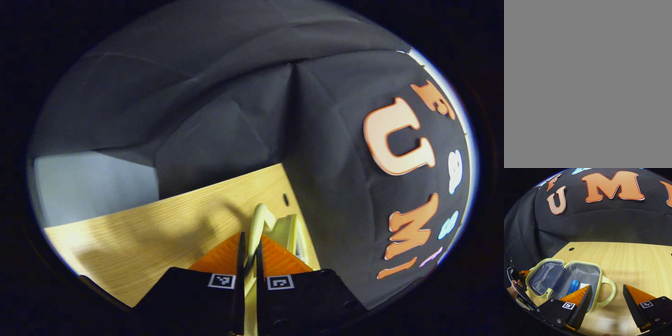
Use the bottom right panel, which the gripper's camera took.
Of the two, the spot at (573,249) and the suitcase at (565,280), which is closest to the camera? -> The suitcase at (565,280).
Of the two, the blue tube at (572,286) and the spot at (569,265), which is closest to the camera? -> The blue tube at (572,286).
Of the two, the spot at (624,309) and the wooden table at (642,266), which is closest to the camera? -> The spot at (624,309).
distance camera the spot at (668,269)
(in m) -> About 0.218m.
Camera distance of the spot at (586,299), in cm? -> About 9.7cm.
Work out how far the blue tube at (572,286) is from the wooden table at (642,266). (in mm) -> About 371mm.
